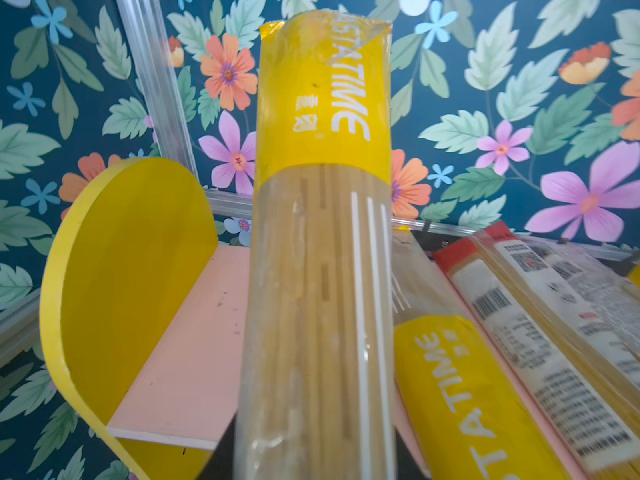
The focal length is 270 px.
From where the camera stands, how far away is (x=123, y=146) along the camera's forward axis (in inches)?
14.66

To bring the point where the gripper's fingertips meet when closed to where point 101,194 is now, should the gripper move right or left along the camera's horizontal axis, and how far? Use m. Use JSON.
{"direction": "left", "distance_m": 0.129}

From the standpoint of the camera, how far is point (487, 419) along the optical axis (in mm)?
151

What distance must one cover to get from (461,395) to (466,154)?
29.1 cm

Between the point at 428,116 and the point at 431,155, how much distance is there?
4.7 cm

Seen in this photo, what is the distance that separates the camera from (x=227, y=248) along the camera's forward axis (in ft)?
1.087

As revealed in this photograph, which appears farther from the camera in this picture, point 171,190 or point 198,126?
point 198,126

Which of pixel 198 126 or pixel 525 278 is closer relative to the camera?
pixel 525 278

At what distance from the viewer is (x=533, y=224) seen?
0.385m

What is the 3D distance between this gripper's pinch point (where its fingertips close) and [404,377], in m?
0.124

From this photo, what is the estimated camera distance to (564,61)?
0.941ft

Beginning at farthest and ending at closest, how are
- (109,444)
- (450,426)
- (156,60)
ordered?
1. (156,60)
2. (109,444)
3. (450,426)

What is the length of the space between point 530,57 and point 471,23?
0.071 metres

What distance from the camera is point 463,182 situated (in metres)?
0.376

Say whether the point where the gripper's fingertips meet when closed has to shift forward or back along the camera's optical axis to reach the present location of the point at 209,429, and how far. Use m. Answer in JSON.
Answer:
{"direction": "forward", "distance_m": 0.082}

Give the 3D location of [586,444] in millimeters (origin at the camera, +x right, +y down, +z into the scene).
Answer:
(161, 115, 165)

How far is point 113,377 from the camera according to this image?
0.177 meters

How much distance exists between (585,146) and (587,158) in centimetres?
1.5

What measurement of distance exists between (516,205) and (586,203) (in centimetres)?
7.6

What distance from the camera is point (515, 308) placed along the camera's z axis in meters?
0.232

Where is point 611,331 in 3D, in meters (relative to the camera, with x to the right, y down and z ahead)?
(0.211, 0.062, 0.199)

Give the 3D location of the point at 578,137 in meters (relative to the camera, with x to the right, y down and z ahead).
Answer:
(0.298, -0.111, 0.319)

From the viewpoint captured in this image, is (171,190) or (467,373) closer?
(467,373)

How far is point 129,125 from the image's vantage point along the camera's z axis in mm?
377

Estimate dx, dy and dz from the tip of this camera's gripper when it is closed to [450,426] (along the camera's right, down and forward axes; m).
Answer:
(0.078, 0.049, 0.062)

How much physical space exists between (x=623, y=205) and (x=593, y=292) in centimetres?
18.4

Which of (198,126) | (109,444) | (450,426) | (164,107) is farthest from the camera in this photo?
(198,126)
